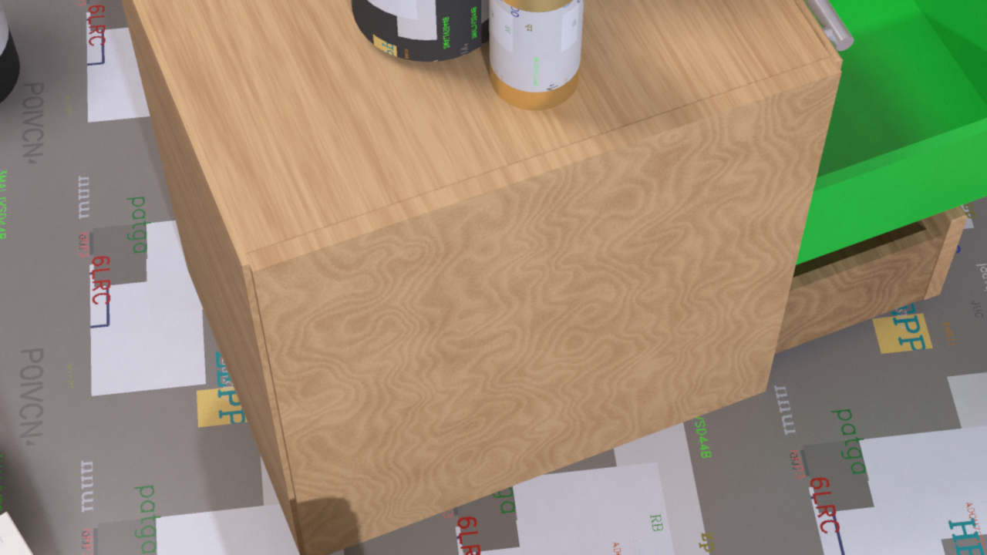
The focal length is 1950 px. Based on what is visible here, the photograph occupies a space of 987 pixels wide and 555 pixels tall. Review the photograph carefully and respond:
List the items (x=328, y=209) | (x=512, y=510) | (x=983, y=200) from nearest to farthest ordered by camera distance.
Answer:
1. (x=328, y=209)
2. (x=512, y=510)
3. (x=983, y=200)

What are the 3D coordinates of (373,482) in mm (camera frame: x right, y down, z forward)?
(-71, 121, 1153)

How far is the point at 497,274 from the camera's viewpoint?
1018 millimetres

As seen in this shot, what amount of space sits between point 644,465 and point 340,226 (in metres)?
0.375

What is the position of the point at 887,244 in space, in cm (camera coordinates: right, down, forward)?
(24.8, -2.1, 122.8)

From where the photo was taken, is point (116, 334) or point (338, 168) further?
point (116, 334)

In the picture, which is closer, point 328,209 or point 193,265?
point 328,209

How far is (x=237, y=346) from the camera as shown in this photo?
112.8 cm

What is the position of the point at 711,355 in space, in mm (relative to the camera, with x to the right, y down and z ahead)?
(134, 48, 1197)

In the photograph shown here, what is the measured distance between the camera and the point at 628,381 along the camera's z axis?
118.1cm

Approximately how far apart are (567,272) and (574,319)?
5.3cm

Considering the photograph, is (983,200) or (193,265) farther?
(983,200)

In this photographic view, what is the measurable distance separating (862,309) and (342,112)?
444 millimetres

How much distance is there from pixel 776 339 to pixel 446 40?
13.73 inches

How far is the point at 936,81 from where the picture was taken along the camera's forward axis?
1.256 meters

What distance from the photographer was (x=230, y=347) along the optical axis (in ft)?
3.863

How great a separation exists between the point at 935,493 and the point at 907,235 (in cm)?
16.8

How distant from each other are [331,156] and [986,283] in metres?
0.546

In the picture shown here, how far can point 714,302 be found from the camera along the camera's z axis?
3.744ft

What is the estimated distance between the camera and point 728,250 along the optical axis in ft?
3.600

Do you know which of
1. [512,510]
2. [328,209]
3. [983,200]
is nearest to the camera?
[328,209]

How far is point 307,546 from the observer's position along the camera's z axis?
46.73 inches

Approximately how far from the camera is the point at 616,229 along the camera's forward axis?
40.52 inches
